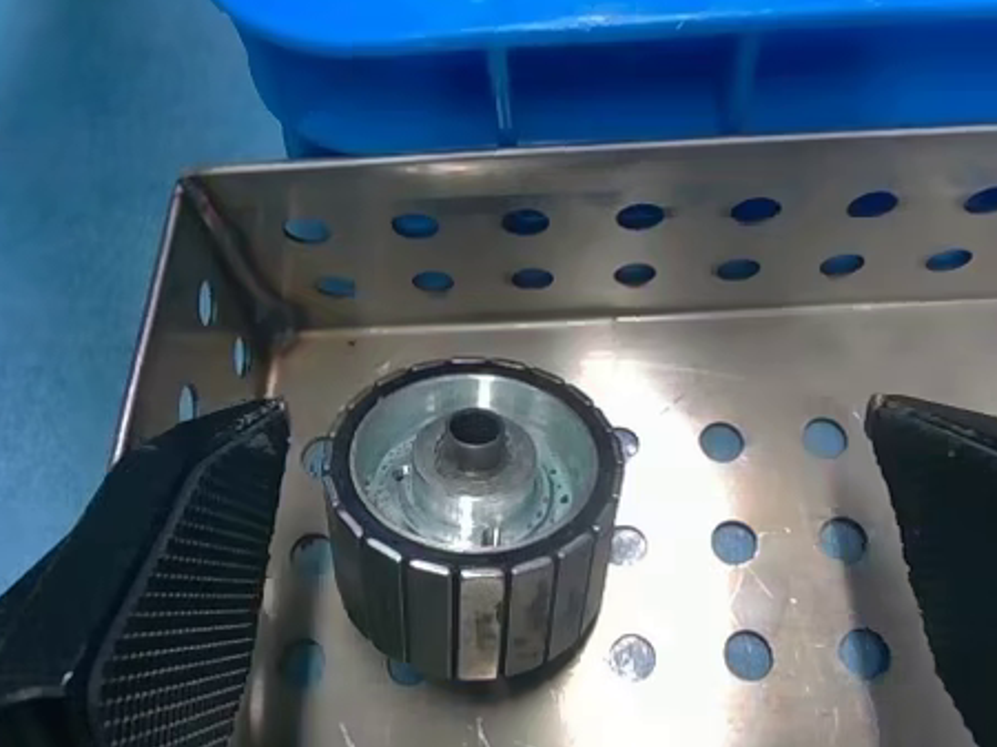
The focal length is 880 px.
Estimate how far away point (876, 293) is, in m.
0.133
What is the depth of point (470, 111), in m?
0.113
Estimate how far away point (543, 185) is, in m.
0.113
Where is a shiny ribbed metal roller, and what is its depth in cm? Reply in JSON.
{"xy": [473, 484], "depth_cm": 9.9}
